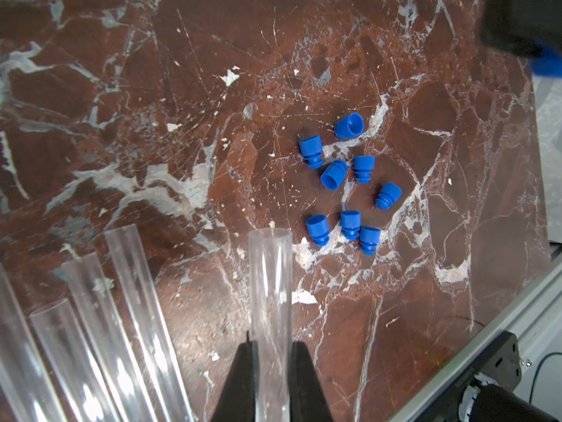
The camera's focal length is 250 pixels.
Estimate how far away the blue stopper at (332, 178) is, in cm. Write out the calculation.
Real size: about 2.2 cm
Opposite edges: (326, 187), (343, 162)
Size in the image = sqrt((343 - 326)^2 + (187 - 162)^2) = 30 px
Depth = focal length * real size / size in the image = 250 * 2.2 / 30 = 18.3 cm
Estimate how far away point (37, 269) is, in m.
0.127
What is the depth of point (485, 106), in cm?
28.2
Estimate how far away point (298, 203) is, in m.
0.188
